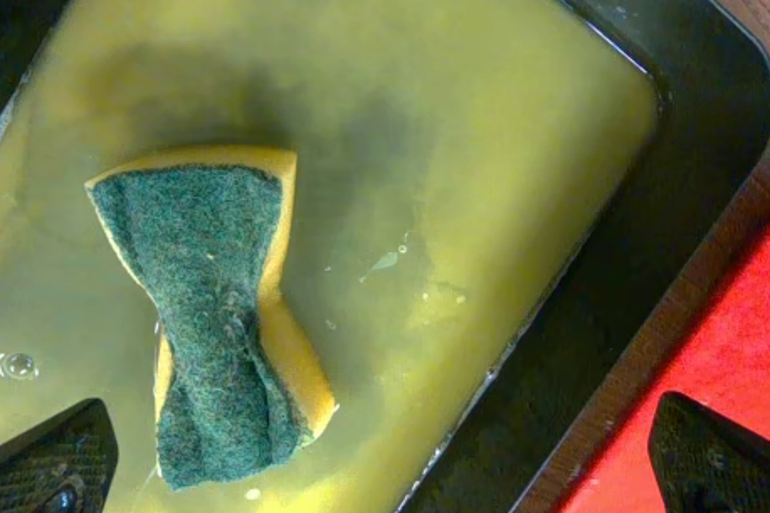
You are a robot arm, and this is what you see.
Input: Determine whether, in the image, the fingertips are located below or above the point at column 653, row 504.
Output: above
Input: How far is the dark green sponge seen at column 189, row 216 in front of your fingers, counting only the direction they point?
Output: 2.2 inches
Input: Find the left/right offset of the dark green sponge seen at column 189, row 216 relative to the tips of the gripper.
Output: 2.0 inches left
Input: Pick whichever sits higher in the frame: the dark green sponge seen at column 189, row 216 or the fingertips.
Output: the dark green sponge seen at column 189, row 216
